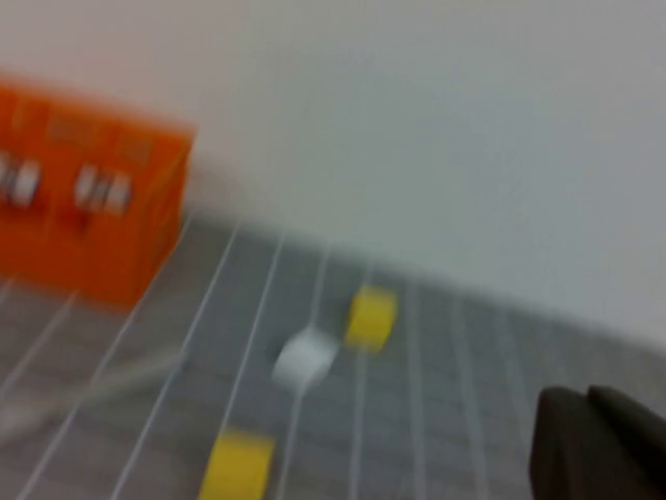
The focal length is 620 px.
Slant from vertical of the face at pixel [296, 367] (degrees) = 4
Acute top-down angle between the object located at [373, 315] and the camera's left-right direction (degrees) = 78
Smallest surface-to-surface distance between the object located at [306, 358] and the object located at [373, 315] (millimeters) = 15
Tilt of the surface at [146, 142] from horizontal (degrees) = 89
